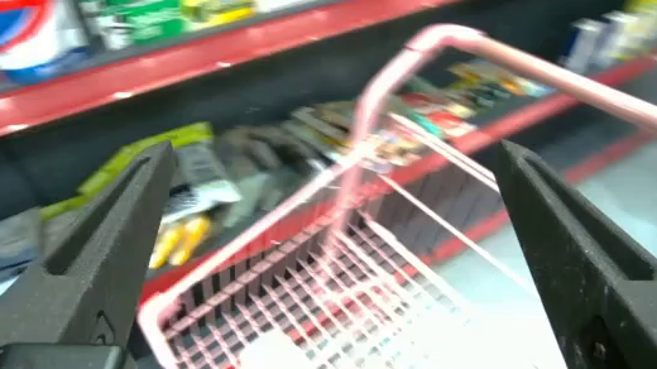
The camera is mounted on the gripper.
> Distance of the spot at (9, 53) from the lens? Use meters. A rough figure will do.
From the lens, the spot at (9, 53) is about 0.42m away.
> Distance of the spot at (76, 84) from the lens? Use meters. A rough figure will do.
From the lens, the spot at (76, 84) is about 0.47m away.
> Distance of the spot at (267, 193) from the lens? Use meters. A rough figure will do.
From the lens, the spot at (267, 193) is about 0.85m away.
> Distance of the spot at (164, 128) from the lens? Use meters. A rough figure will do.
From the lens, the spot at (164, 128) is about 0.87m away.
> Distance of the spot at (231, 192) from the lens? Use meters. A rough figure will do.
From the lens, the spot at (231, 192) is about 0.79m away.
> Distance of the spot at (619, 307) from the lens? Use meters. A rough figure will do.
From the lens, the spot at (619, 307) is about 0.08m away.
